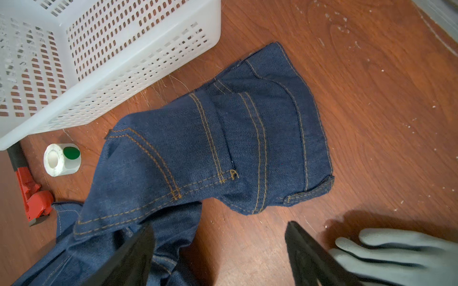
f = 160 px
Tell me: does a rightward step of the gripper take it toward the trousers @ (234, 144)?

Yes

Going by the photo, to move the trousers @ (234, 144) to where the white basket @ (93, 50) is, would you go right or left?

left

Would carrying the white basket @ (93, 50) to the trousers @ (234, 144) move it farther from the camera or closer to the camera?

closer

Determine whether the trousers @ (234, 144) is down or up from the white basket @ (93, 50) in the image.

down

